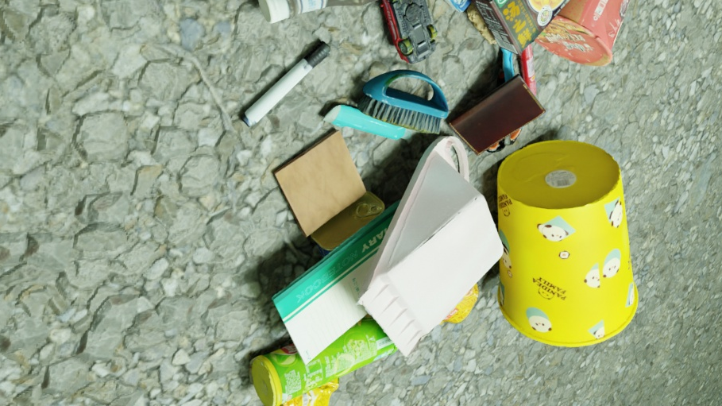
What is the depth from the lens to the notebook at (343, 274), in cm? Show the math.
Opposite edges: (272, 301), (399, 203)
Physical span across the view ~ 21.0 cm
Span in pixels = sqrt((399 - 272)**2 + (301 - 203)**2) = 160 px
Focal length ~ 730 px
Depth = focal length * physical span / span in pixels = 730 * 21.0 / 160 = 95.8 cm
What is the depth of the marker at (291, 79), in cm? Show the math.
Opposite edges: (244, 123), (327, 43)
Physical span across the view ~ 13.0 cm
Span in pixels = sqrt((327 - 244)**2 + (123 - 43)**2) = 115 px
Depth = focal length * physical span / span in pixels = 730 * 13.0 / 115 = 82.5 cm
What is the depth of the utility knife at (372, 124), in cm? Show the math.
Opposite edges: (326, 113), (413, 132)
Physical span across the view ~ 11.4 cm
Span in pixels = sqrt((413 - 326)**2 + (132 - 113)**2) = 89 px
Depth = focal length * physical span / span in pixels = 730 * 11.4 / 89 = 93.5 cm
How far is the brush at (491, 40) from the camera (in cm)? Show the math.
Opposite edges: (471, 4), (514, 76)
Physical span across the view ~ 11.7 cm
Span in pixels = sqrt((514 - 471)**2 + (76 - 4)**2) = 84 px
Depth = focal length * physical span / span in pixels = 730 * 11.7 / 84 = 101.7 cm
